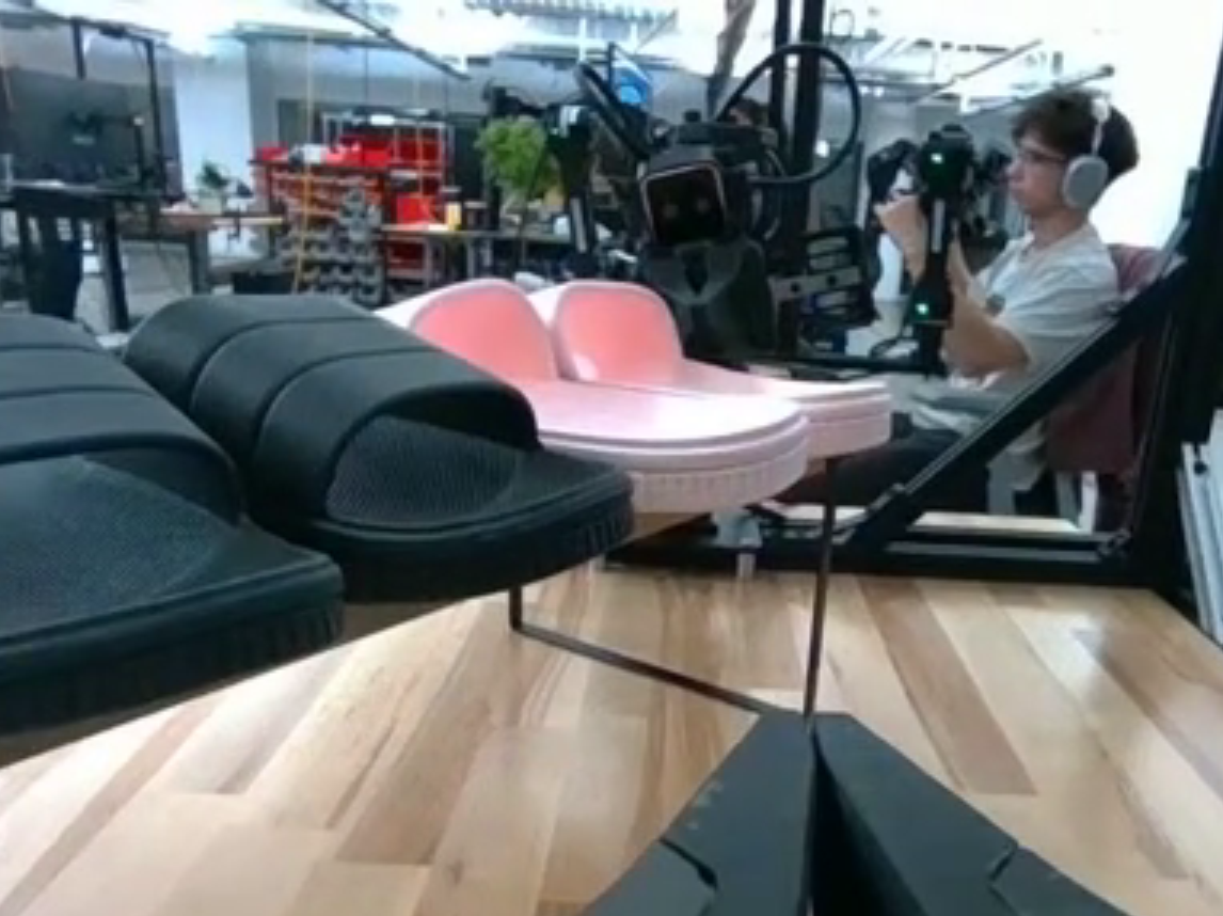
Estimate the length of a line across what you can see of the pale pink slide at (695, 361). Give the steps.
Actual size ~ 15.8 cm
Endpoints: (538, 309), (887, 426)
Size in pixels = sqrt((887 - 538)**2 + (426 - 309)**2) = 368 px
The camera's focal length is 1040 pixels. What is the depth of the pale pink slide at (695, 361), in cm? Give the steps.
Distance = focal length * actual size / size in pixels = 1040 * 15.8 / 368 = 44.7 cm
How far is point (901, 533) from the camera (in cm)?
79.3
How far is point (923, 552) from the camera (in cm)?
80.0
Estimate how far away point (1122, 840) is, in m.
0.462
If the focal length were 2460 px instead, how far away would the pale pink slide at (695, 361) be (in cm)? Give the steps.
Distance = focal length * actual size / size in pixels = 2460 * 15.8 / 368 = 105.6 cm
